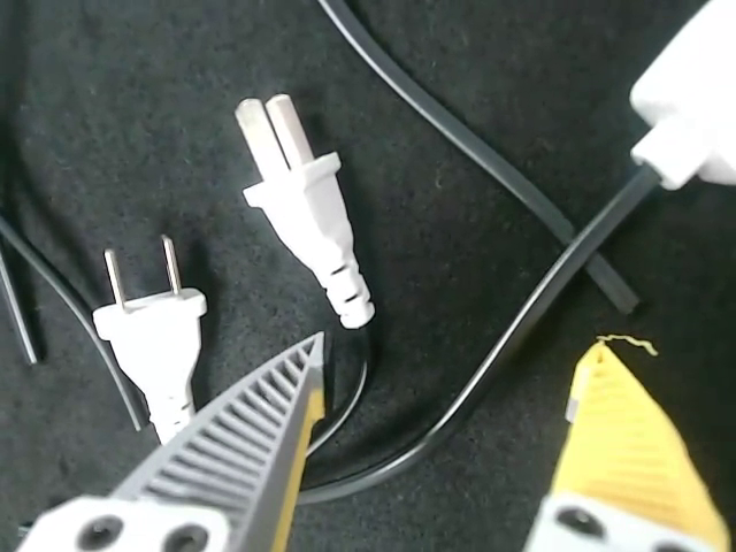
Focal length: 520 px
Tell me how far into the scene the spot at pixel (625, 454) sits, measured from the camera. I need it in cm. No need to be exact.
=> roughly 9 cm
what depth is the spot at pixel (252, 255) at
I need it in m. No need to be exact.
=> roughly 0.13 m
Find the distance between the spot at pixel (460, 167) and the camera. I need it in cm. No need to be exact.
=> roughly 12 cm
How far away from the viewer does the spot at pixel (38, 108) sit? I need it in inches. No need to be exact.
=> roughly 5 in
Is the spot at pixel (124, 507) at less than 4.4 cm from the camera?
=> no
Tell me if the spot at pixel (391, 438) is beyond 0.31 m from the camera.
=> no
